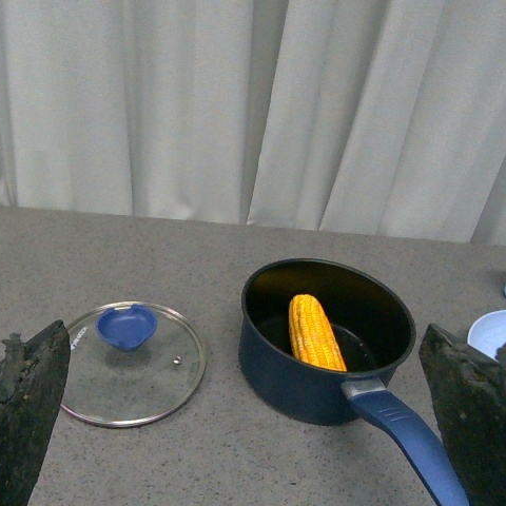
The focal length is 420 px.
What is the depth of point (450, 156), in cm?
64.2
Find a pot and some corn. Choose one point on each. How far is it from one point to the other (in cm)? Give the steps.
Pot: at (373, 324), depth ≈ 47.2 cm
Corn: at (314, 345), depth ≈ 41.4 cm
Difference in the image plane ≈ 8.3 cm
Depth difference = 47.2 - 41.4 = 5.8 cm
Total distance = √(difference in the image plane² + depth difference²) = √(8.3² + 5.8²) = 10.1 cm
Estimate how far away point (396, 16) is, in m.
0.529
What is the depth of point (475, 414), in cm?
8.0
